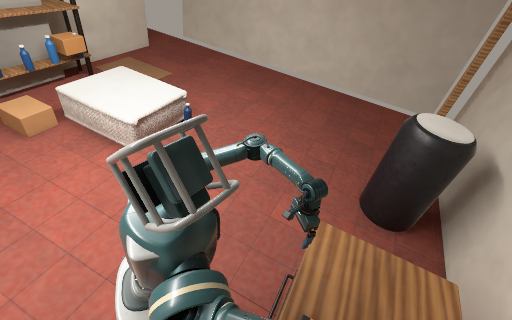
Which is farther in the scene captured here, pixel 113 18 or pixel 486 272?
pixel 113 18

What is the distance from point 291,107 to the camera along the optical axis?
3.90 metres

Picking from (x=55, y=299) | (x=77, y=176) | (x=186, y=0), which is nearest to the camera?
(x=55, y=299)

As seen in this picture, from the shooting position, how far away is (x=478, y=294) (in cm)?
169.0

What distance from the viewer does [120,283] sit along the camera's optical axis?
0.87 metres

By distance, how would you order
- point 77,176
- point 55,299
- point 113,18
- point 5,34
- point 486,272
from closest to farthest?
1. point 55,299
2. point 486,272
3. point 77,176
4. point 5,34
5. point 113,18

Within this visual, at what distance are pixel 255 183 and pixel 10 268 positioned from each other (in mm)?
1847

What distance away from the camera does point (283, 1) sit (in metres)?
4.42

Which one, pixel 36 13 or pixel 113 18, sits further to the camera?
pixel 113 18

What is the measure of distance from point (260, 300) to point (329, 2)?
14.077 ft

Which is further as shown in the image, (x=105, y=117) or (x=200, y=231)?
(x=105, y=117)

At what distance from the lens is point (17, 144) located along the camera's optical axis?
2.50 meters

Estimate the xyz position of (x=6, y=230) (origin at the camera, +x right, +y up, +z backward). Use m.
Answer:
(-1.745, -0.493, -1.850)

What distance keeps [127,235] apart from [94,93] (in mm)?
2625

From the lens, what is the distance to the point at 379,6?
3881 millimetres

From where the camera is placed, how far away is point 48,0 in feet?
10.27

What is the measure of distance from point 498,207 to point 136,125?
9.802 feet

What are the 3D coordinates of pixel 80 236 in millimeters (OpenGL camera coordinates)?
(-1259, -549, -1898)

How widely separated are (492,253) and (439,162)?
65.7 centimetres

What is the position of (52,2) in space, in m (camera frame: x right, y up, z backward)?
(-2.380, 1.842, -3.095)

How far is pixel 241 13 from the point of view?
4.83m

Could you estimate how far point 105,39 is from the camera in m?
4.10

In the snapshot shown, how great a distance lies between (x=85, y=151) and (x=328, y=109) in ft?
10.48
